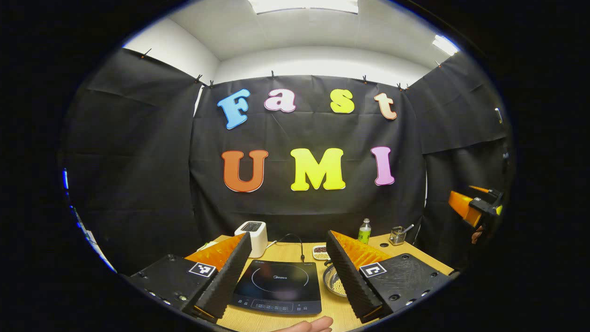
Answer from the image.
The Euclidean distance from the point at (377, 152) to the small dish near (321, 253) measures 79 centimetres.
The distance between the lens and the point at (300, 175) is 93 centimetres.
Ranking the small dish near (321, 253) and the point at (370, 81) by depth, the farther comes out as the point at (370, 81).
The distance between the lens and the white toaster near (254, 234) is 58 centimetres.
The point at (377, 152) appears at a camera distance of 91 centimetres.
The distance from the camera to the point at (337, 69) is 123 centimetres.
In camera coordinates, the point at (189, 234) has a depth of 71 centimetres.
From where the picture was taken, the point at (278, 172) is about 92 centimetres away.
